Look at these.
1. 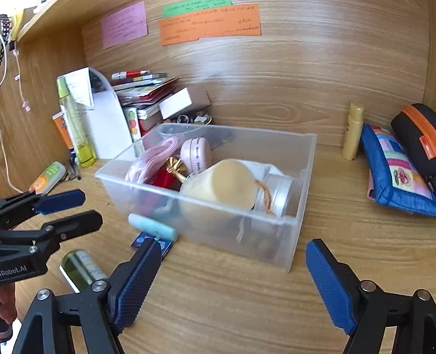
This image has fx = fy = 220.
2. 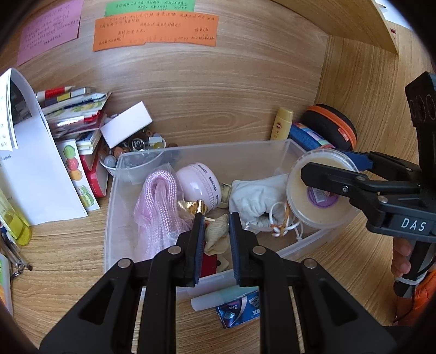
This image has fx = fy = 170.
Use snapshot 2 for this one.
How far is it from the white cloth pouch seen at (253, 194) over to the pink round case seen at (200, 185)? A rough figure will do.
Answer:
about 6 centimetres
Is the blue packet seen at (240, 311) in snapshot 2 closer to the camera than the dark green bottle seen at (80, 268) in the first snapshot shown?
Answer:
yep
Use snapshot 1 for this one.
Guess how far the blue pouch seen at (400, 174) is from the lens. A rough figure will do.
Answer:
about 20 centimetres
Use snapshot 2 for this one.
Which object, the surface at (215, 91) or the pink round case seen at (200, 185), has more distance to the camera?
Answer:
the surface at (215, 91)
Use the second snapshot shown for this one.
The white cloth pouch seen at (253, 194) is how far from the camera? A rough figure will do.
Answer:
about 18 centimetres
